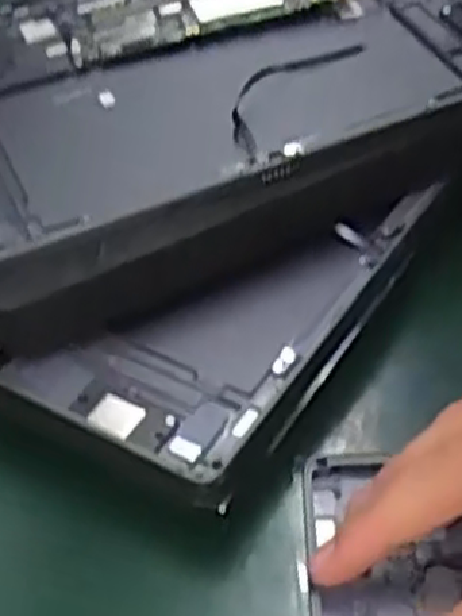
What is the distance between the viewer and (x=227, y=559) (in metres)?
0.33

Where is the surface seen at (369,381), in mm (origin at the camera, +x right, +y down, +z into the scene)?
(51, 28, 375)

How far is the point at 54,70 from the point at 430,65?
0.15 metres

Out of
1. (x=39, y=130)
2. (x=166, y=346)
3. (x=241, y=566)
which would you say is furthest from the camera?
(x=39, y=130)

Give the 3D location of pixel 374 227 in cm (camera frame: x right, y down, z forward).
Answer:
(5.5, -3.0, 39.4)

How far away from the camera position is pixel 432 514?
0.903 ft

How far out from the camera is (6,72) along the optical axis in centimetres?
42.3

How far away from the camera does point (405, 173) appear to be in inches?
15.45

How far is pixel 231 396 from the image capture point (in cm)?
34.7

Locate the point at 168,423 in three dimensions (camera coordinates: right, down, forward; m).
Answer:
(-0.021, 0.039, 0.338)

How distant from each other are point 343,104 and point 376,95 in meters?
0.01

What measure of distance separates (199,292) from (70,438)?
0.248ft

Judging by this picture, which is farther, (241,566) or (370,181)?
(370,181)

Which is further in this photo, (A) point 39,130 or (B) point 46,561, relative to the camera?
(A) point 39,130

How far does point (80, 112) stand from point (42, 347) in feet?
0.34

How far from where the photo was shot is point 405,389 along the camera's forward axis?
1.268 ft

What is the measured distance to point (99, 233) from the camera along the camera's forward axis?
360 mm

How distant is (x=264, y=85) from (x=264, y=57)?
3.0cm

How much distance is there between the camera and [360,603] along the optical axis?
29.1 centimetres

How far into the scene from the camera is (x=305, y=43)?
422mm

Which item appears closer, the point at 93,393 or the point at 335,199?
the point at 93,393

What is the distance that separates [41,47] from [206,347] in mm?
160

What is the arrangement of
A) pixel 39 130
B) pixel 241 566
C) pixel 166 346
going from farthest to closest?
pixel 39 130, pixel 166 346, pixel 241 566
